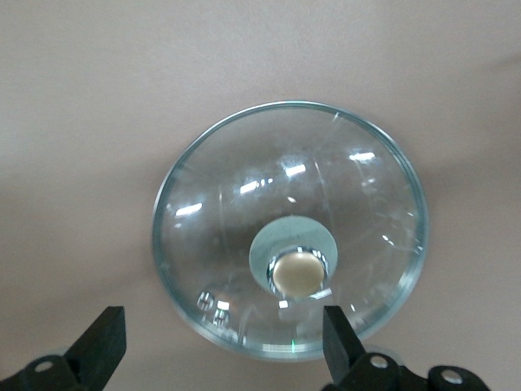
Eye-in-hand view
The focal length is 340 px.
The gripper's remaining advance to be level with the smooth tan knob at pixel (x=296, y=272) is 0.074 m.
